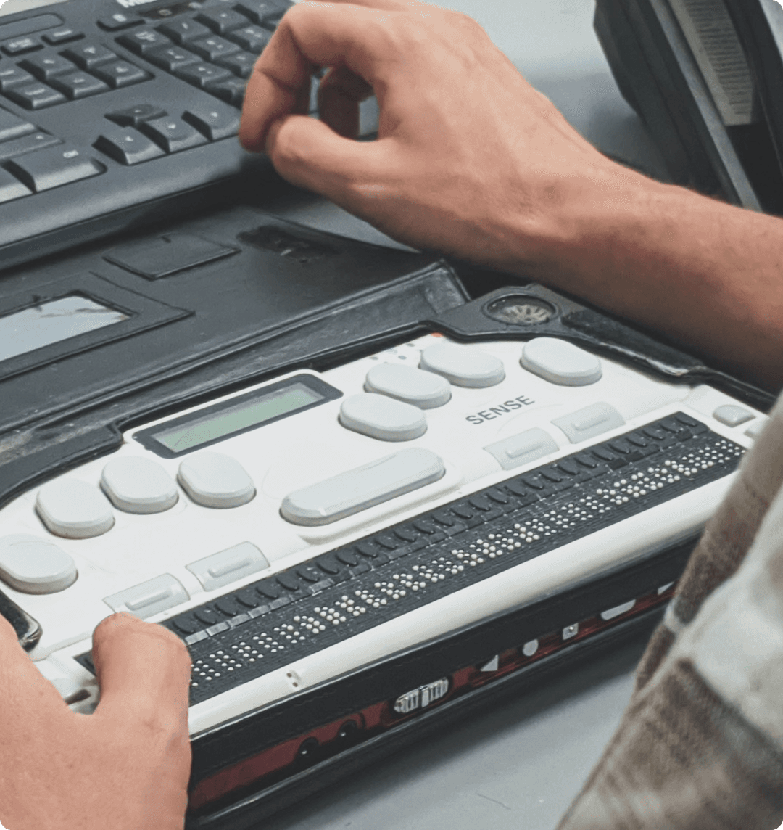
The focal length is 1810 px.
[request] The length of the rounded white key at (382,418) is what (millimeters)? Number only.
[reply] 27
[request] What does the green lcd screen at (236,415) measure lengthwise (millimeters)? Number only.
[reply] 62
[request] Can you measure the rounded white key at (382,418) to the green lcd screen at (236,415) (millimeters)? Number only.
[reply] 46
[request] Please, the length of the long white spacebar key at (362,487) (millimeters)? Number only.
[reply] 49
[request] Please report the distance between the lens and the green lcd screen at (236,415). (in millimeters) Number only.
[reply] 567
